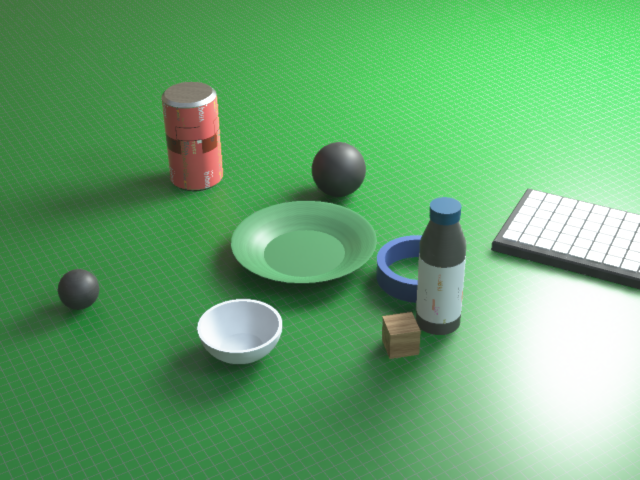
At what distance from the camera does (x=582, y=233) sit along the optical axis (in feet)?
3.789

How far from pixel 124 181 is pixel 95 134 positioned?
5.51 inches

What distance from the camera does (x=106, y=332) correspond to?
1.048 metres

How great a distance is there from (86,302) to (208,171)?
27.1cm

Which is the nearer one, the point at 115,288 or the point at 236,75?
the point at 115,288

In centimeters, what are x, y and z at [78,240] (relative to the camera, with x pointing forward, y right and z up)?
(118.8, -28.1, -0.1)

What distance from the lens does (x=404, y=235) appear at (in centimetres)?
118.7

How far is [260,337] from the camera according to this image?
103.0 cm

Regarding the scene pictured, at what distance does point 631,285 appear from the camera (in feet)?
3.593

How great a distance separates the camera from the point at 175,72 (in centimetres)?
156.4

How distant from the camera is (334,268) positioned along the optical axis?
3.701 feet

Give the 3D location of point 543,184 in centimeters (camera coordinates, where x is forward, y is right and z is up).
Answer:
(127.7, 27.9, 6.9)

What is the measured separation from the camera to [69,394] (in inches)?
38.27

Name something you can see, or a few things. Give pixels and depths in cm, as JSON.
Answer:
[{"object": "bottle", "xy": [441, 269], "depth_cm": 99.1}, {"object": "bowl", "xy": [240, 330], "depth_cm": 103.9}]

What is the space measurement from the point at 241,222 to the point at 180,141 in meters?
0.139

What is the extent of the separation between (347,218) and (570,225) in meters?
0.256

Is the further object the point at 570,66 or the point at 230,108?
the point at 570,66

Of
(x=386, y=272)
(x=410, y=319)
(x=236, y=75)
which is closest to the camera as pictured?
(x=410, y=319)
